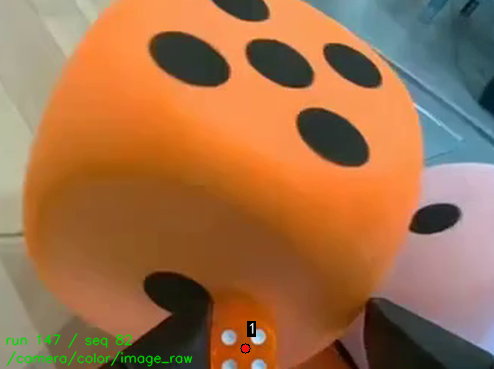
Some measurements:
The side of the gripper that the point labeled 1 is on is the left.
